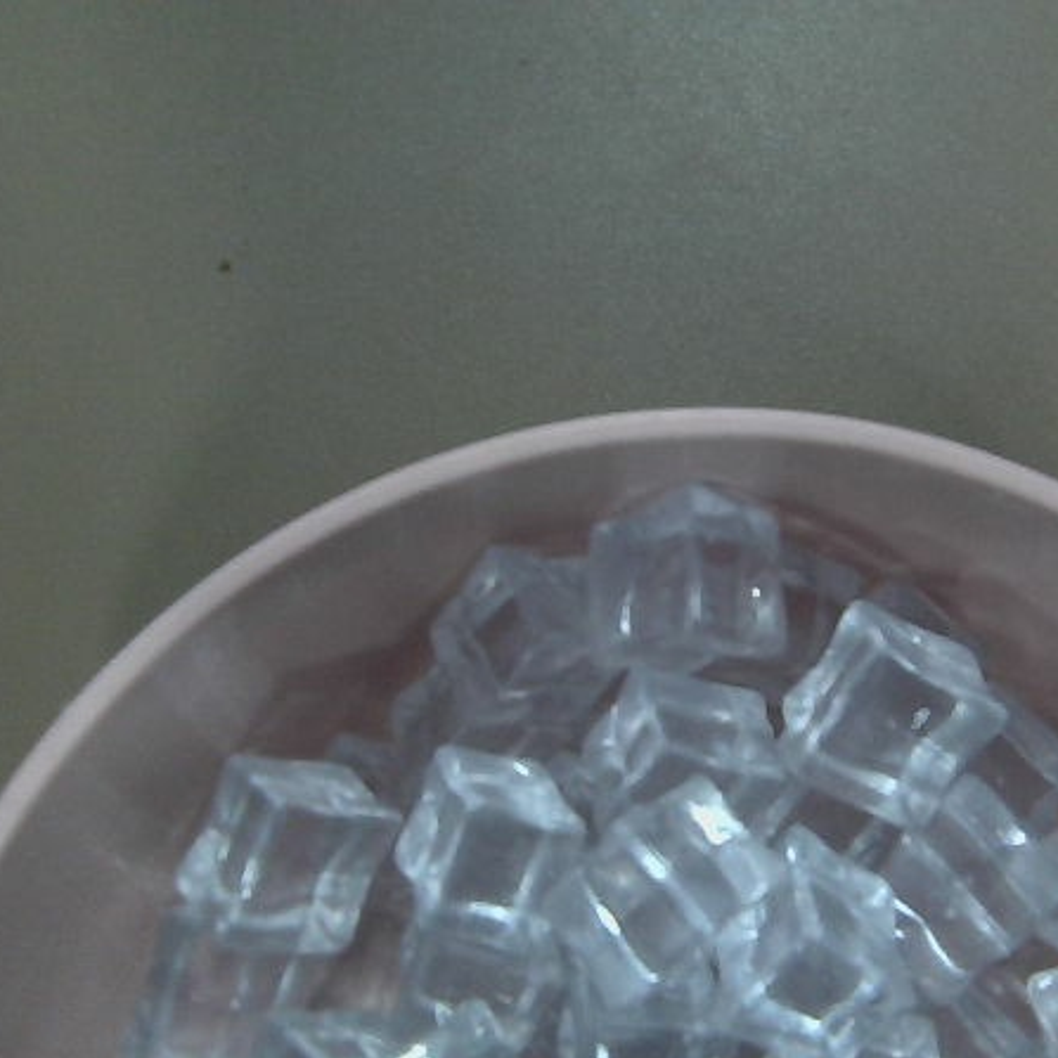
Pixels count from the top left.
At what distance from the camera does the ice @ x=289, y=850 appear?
About 6.5in.

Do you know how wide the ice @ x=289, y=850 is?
Something like 1.0in.

